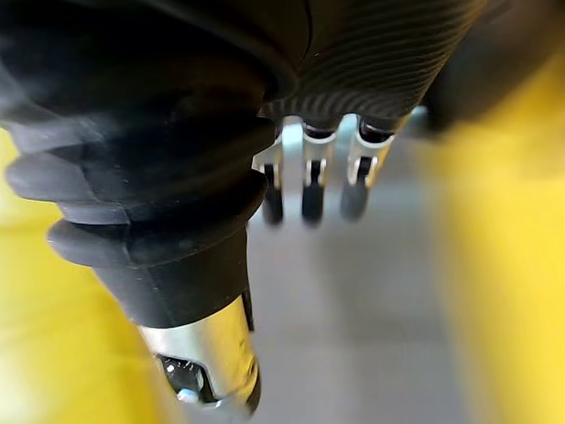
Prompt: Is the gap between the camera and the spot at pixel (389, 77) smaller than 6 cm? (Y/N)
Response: N

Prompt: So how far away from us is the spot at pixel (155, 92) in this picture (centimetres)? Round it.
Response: 4 cm

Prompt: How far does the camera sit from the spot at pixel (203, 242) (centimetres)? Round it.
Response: 6 cm

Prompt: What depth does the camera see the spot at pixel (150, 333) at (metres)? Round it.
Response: 0.08 m

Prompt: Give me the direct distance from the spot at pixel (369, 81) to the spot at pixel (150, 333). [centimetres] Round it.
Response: 10 cm

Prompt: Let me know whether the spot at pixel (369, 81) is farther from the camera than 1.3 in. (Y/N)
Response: Y

